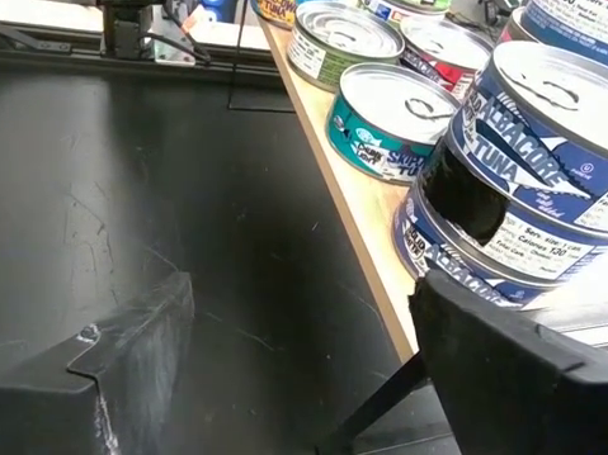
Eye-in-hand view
Input: how far away is pixel (17, 53) from the camera in this shot
In cm, please.
Output: 45.9
Input: Guess how far pixel (169, 380) is from the lens. In cm, please.
Output: 8.5
Input: Could you figure out which of pixel (19, 302) and pixel (259, 238) is farther away?
Output: pixel (259, 238)
Input: Which object has the greater depth, pixel (471, 129) or pixel (239, 299)?
Output: pixel (239, 299)
Input: Say the depth of pixel (425, 86). In cm, please.
Output: 28.1
Input: How long would a straight line from pixel (239, 299) to pixel (259, 238) be in cm?
Output: 7.0
Input: Checking: how far is pixel (425, 86) from pixel (17, 53) in cm?
Output: 47.1
